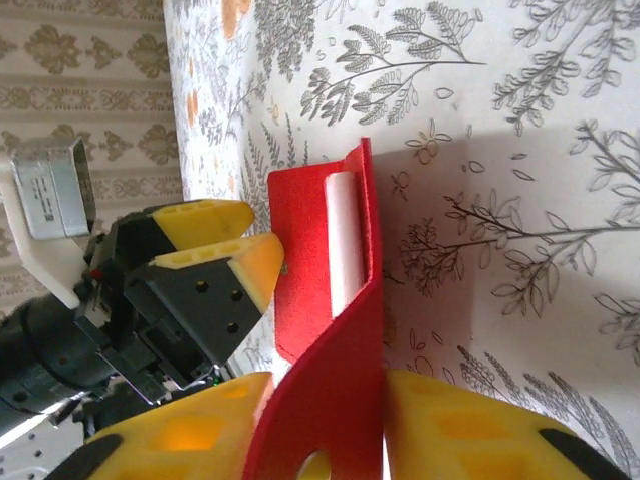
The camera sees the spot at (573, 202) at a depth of 3.2 inches.
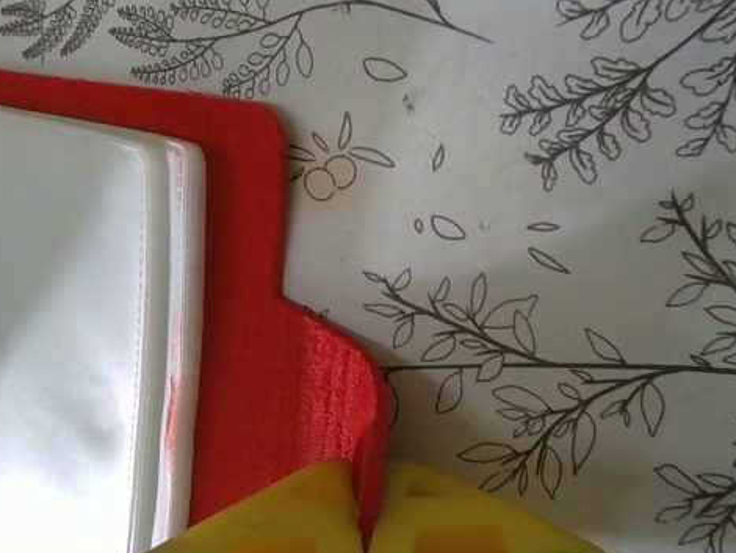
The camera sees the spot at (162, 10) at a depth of 3.8 inches.
